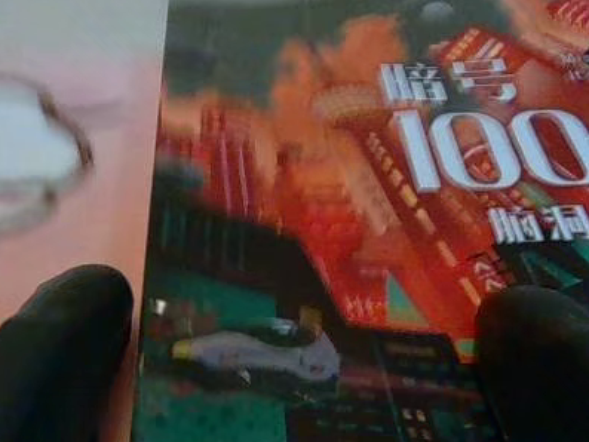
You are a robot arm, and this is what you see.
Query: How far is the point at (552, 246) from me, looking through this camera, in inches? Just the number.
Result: 4.6
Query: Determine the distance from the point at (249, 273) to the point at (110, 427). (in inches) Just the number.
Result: 1.4
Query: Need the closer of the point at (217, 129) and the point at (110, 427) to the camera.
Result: point at (110, 427)
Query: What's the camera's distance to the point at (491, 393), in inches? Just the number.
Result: 3.8
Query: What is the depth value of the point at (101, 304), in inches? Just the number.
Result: 3.5
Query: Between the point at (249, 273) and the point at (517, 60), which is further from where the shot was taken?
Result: point at (517, 60)
